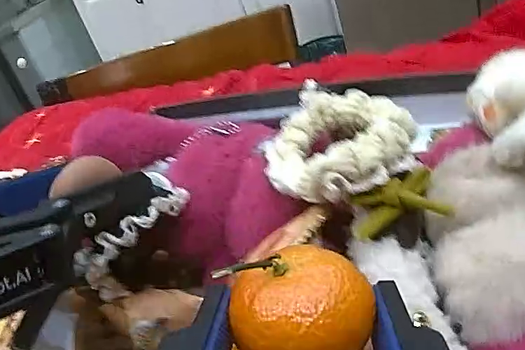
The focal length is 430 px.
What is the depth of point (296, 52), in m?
0.501
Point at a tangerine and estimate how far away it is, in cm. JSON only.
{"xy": [300, 314], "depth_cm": 9.8}
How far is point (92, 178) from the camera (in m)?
0.168
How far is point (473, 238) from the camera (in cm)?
13.6
